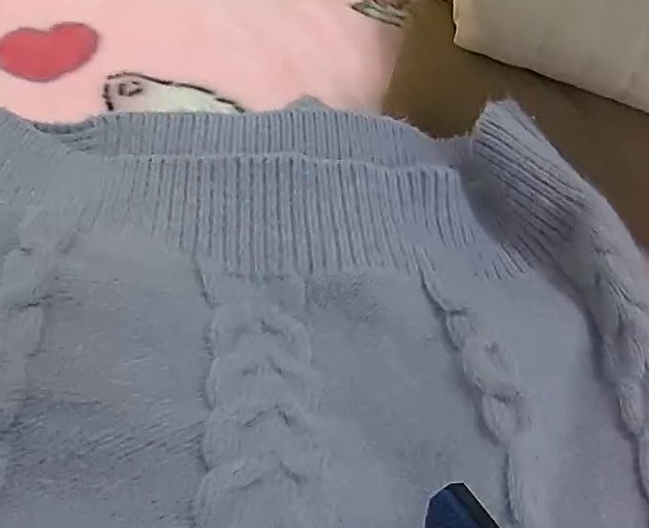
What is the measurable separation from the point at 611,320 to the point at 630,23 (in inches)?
5.65

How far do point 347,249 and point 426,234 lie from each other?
3.5cm

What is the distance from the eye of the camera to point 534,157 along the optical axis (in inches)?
9.37

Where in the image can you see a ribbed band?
(269, 180)

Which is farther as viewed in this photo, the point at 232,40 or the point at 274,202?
the point at 232,40

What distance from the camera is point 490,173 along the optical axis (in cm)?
24.3

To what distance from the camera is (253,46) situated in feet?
1.256

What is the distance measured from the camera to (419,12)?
0.351 m

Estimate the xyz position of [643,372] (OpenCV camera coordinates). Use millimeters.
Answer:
(117, 34, 187)

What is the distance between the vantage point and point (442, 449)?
0.168m

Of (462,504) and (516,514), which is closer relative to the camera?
(462,504)

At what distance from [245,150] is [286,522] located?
150 millimetres

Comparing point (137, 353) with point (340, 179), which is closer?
point (137, 353)

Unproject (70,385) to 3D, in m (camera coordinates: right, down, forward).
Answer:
(-0.070, 0.034, 0.152)

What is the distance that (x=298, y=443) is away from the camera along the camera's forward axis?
0.157m

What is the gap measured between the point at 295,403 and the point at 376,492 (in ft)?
0.116

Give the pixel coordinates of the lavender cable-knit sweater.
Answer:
[151, 374]

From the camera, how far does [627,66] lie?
0.835ft

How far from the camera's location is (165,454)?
145 mm
